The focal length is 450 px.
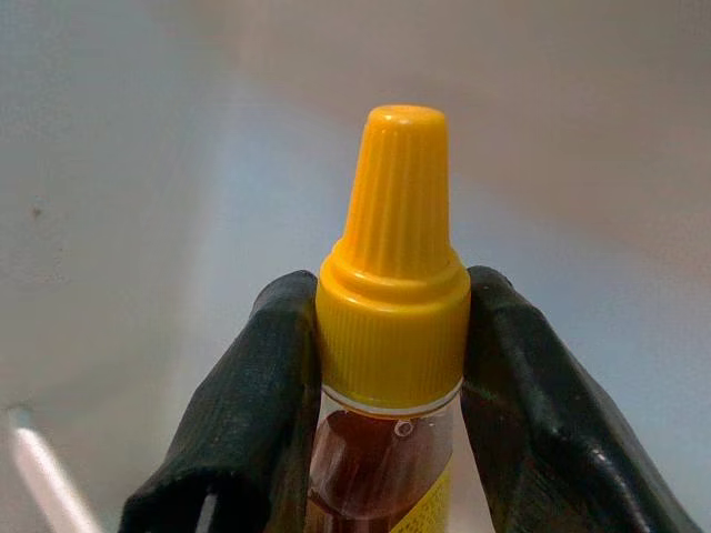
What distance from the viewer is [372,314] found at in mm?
70

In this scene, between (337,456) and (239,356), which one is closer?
(239,356)

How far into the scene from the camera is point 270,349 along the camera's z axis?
6.5 centimetres

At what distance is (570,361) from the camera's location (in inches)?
2.58

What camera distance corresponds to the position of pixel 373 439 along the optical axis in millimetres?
80

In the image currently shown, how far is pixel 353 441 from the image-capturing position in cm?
8.2

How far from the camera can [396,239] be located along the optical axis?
0.068 m

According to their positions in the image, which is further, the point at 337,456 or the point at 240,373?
the point at 337,456

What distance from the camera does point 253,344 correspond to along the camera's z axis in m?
0.067

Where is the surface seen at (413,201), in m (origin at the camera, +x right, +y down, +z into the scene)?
(0.009, -0.009, 0.066)

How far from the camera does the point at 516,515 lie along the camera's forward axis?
0.065m

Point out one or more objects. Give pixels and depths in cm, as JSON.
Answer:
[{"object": "sauce bottle", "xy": [391, 334], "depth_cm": 7.1}]

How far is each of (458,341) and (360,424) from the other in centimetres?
2.3

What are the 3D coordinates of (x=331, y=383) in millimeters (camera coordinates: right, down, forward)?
(-4, 22, 79)

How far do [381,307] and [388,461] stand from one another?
33 millimetres
